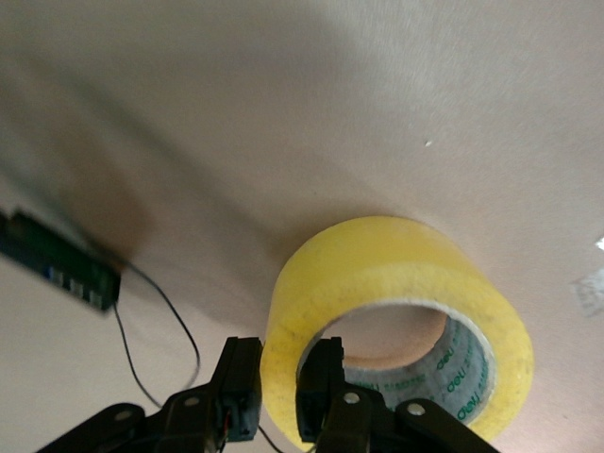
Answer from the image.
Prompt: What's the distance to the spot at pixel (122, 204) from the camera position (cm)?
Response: 17.4

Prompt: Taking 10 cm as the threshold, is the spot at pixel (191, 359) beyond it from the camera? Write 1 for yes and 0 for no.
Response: 1

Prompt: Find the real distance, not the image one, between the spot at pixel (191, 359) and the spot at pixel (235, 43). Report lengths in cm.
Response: 17.8

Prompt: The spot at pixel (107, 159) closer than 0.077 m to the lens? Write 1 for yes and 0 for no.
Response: 0

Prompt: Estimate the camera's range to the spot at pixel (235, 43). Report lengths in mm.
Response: 142

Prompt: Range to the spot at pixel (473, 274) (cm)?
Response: 12.7

